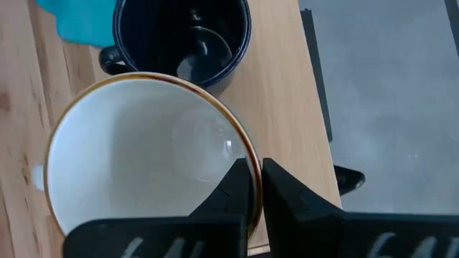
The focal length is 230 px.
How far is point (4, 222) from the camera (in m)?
0.383
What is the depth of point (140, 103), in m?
0.120
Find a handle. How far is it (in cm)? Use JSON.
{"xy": [37, 169], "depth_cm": 38.5}
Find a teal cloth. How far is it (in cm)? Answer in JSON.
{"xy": [83, 15], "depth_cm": 38.9}
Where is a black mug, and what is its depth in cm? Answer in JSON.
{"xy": [182, 38], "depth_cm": 22.4}
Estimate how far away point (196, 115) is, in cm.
14.2
